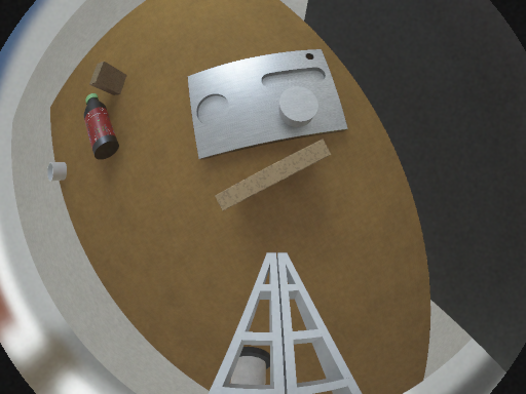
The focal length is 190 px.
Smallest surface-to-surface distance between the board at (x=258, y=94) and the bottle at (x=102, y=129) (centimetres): 16
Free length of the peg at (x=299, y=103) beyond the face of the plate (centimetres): 3
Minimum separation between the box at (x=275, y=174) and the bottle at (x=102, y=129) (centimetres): 23
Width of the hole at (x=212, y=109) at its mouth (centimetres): 5
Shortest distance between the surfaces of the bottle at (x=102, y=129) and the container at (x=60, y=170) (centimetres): 17
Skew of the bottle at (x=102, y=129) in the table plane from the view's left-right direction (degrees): 57
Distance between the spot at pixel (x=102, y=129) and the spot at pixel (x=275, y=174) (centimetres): 32
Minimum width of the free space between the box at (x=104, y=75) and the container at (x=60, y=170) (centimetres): 24
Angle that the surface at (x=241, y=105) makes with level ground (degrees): 0
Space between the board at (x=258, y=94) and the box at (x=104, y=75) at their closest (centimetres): 17
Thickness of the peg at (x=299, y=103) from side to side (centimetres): 5
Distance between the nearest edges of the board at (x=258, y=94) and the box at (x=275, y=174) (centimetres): 2
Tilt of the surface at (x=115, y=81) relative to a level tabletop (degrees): 90
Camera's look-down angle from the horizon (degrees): 83
